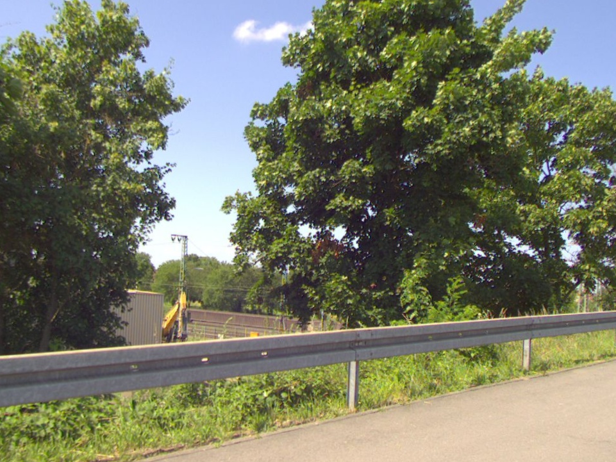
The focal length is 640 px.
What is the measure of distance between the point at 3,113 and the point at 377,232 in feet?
35.9

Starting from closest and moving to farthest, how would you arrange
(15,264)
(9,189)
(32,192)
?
(9,189), (32,192), (15,264)

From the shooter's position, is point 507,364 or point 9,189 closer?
point 9,189

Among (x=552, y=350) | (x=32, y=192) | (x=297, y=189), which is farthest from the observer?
(x=297, y=189)

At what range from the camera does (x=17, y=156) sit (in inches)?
324

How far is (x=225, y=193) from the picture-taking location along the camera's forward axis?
16670 mm

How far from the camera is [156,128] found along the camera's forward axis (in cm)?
826

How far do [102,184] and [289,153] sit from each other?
9338 mm

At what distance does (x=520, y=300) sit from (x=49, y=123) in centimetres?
1985

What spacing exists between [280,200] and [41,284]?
30.4 ft

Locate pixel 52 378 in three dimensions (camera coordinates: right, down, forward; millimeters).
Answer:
(-15760, 8749, 37273)

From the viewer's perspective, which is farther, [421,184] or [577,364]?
[421,184]

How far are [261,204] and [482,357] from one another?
947 centimetres

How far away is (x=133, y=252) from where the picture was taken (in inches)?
332

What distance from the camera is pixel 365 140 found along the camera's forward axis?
16.1 meters

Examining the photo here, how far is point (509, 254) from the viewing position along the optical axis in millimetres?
22299

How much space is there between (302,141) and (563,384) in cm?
880

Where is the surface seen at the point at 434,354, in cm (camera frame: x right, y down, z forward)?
(168, 162, 884)

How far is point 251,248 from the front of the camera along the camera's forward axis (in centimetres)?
1685

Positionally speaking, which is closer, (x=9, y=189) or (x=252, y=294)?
(x=9, y=189)

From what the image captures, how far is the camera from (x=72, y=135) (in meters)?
7.57

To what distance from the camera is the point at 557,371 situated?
8895 millimetres

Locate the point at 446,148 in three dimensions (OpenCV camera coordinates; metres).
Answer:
(2.69, -1.55, 13.21)
